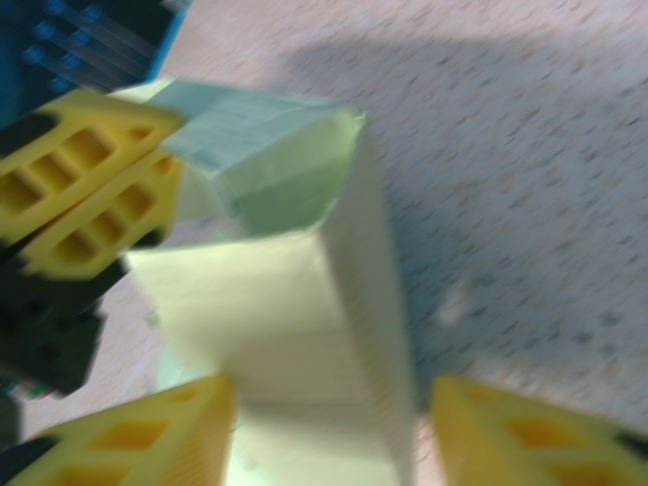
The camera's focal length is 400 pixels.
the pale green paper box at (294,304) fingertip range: 0.03 m
